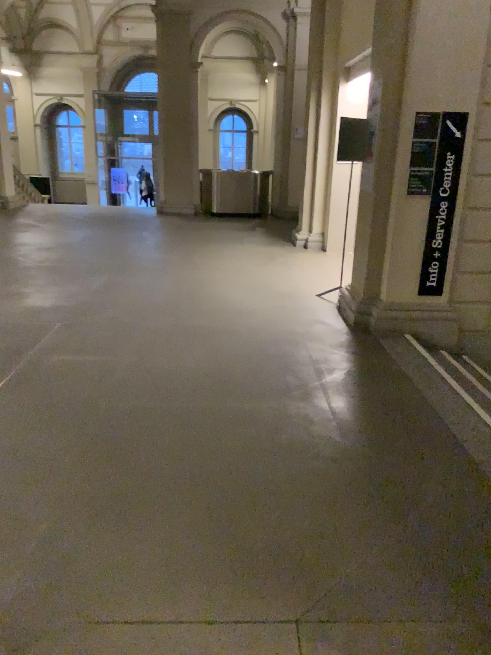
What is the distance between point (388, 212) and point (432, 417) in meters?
2.01

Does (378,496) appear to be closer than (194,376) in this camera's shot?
Yes

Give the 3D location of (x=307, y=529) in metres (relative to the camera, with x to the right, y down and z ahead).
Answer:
(0.26, 0.88, 2.31)

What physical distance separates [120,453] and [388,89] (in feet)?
11.6

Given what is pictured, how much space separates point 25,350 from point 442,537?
318 centimetres

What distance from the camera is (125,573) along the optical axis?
205cm

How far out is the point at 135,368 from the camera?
3891 millimetres

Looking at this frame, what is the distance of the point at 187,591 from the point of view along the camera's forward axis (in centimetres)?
197

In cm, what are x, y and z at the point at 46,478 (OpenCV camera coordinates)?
(-94, 75, 260)

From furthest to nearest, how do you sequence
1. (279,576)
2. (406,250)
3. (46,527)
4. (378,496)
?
1. (406,250)
2. (378,496)
3. (46,527)
4. (279,576)

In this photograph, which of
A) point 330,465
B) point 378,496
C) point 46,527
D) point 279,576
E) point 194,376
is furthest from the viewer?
point 194,376

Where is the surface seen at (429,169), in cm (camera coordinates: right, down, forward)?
(151, -123, 445)

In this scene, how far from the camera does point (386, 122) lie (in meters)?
4.50

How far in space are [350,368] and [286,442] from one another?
119 cm

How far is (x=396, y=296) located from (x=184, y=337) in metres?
1.89

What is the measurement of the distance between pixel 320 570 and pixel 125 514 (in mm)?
860

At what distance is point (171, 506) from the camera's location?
2.43 metres

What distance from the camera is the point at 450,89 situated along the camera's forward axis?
4.28m

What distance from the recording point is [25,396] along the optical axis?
11.2 feet

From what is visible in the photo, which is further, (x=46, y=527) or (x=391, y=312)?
(x=391, y=312)

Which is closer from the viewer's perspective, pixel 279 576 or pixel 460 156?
pixel 279 576

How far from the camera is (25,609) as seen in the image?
187 centimetres

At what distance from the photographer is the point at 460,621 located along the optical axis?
73.5 inches
